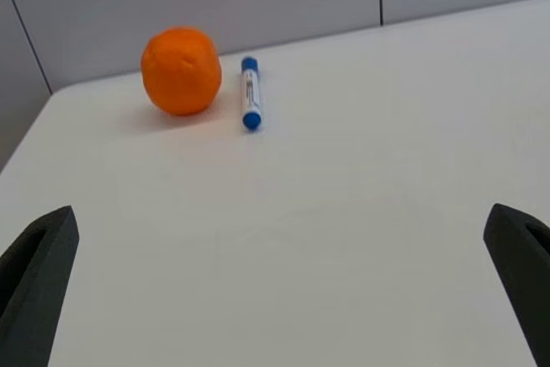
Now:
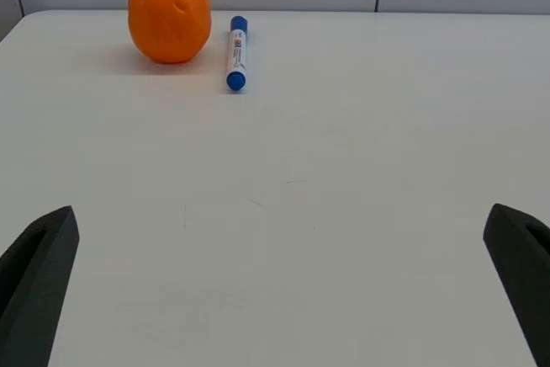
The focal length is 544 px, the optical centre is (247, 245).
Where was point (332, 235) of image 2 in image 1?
[360, 259]
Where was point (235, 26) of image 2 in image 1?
[245, 67]
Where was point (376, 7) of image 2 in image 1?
[381, 20]
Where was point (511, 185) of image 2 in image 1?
[539, 179]
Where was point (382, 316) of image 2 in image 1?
[418, 334]
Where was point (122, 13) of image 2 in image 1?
[137, 76]
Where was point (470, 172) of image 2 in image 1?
[494, 173]
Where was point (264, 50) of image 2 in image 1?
[277, 86]
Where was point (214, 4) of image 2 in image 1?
[222, 50]
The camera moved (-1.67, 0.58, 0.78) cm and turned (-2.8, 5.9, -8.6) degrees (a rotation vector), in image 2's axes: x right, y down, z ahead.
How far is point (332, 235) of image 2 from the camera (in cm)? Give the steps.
In image 1: (360, 259)
Lens distortion: small
Corrected for the turn = (360, 259) rotated by (2.8, -5.9, 8.6) degrees = (301, 245)
Parallax in x = 301 - 332 = -31 px
Pixels from centre = 301 - 247 = 54 px
Depth = (focal length · move right - pixels from centre · move ahead) / parallax = (544 · (-1.67) - 54 · 0.78) / (-31) = (-908.48 - 42.12) / (-31) = -950.6 / (-31) = 30.7 cm
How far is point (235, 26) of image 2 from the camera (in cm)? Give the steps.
In image 1: (245, 67)
Lens distortion: small
Corrected for the turn = (245, 67) rotated by (2.8, -5.9, 8.6) degrees = (218, 34)
Parallax in x = 218 - 235 = -17 px
Pixels from centre = 218 - 247 = -29 px
Depth = (focal length · move right - pixels from centre · move ahead) / parallax = (544 · (-1.67) - (-29) · 0.78) / (-17) = (-908.48 - (-22.62)) / (-17) = -885.86 / (-17) = 52.1 cm
